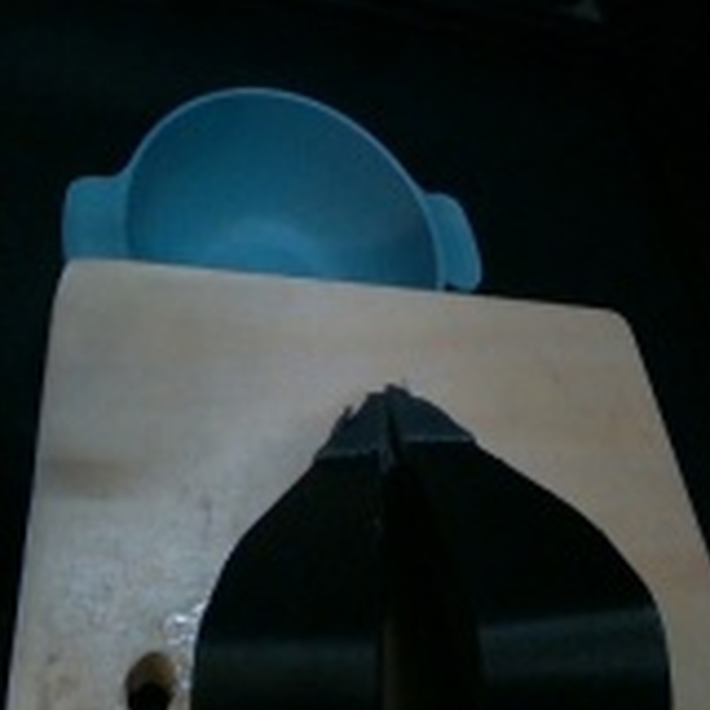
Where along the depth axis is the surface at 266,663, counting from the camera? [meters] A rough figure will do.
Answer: about 0.07 meters
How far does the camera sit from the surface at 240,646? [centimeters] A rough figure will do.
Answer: about 7 centimeters
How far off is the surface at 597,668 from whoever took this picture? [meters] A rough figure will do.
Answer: about 0.07 meters
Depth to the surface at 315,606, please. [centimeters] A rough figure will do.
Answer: about 8 centimeters
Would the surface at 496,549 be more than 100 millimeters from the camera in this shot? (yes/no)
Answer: no
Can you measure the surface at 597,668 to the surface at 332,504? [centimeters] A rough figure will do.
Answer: about 4 centimeters
